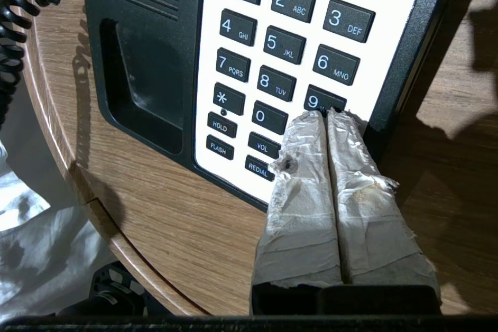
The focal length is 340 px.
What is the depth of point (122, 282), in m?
0.523
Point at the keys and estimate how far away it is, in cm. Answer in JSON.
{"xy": [283, 52], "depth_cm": 11.9}
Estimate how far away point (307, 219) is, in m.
0.083
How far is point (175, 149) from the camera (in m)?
0.169
